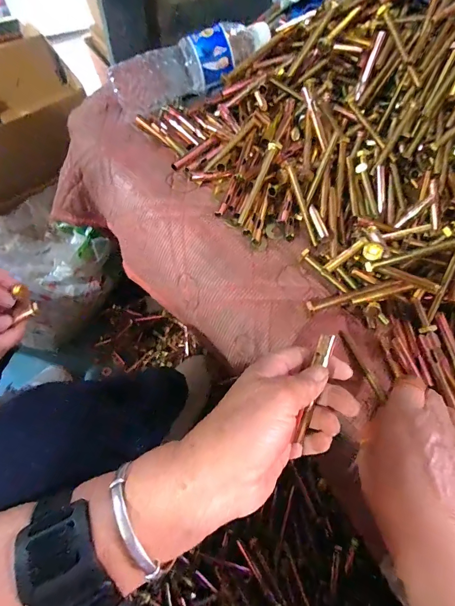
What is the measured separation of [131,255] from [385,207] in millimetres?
343

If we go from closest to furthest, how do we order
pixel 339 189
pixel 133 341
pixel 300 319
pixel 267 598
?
pixel 300 319 < pixel 339 189 < pixel 267 598 < pixel 133 341

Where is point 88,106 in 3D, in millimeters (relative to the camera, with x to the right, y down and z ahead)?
(-206, -292, 503)

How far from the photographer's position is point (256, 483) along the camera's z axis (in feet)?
0.632

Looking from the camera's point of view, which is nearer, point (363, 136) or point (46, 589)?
point (46, 589)

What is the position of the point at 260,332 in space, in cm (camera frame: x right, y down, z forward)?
(3.6, 3.1, 36.6)

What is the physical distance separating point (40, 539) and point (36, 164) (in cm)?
75.4

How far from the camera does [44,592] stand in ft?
0.535

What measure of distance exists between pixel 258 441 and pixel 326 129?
39.2 cm

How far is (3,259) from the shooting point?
731 mm

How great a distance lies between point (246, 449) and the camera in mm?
189

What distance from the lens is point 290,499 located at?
0.505m

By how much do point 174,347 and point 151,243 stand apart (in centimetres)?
39.2

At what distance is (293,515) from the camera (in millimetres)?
496

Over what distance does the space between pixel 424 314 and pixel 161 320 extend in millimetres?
578

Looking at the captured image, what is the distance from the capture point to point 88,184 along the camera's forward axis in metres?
0.498

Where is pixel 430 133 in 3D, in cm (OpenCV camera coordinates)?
(26.3, -21.9, 44.0)

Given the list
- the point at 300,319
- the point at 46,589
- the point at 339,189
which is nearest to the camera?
the point at 46,589

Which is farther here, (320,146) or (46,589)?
(320,146)

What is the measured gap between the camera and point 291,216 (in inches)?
16.42

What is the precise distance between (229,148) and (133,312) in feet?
1.604

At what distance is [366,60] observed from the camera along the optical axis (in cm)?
43.4

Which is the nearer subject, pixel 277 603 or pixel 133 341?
pixel 277 603
